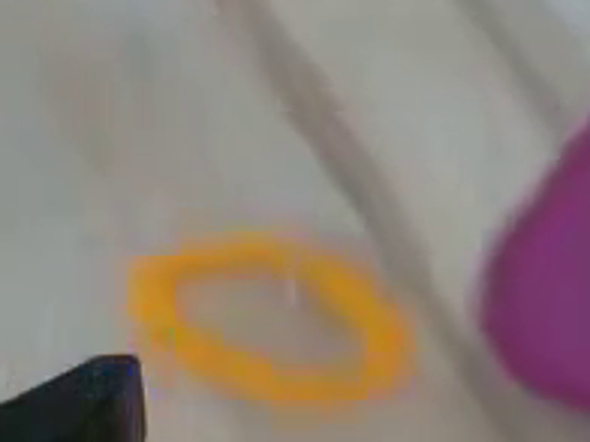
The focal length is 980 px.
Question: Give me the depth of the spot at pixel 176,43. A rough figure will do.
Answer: Estimated at 0.26 meters.

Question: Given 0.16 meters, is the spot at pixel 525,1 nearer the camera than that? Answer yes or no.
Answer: no

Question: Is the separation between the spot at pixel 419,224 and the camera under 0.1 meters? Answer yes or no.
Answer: no

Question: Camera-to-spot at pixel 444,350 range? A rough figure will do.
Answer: The camera is 0.24 meters from the spot at pixel 444,350.

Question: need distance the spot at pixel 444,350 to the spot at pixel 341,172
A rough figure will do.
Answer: approx 0.05 meters

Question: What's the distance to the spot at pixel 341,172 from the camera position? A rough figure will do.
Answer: Maybe 0.25 meters.

